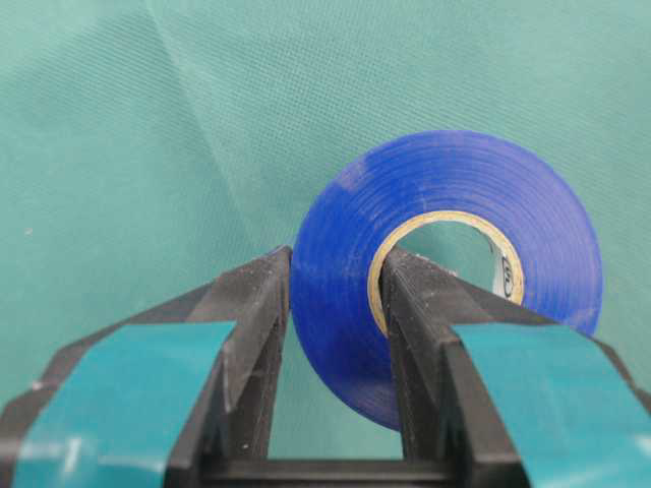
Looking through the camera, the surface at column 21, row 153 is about 216 millimeters away.
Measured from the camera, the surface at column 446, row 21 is 202 millimeters away.
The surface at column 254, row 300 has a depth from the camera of 119 millimeters.
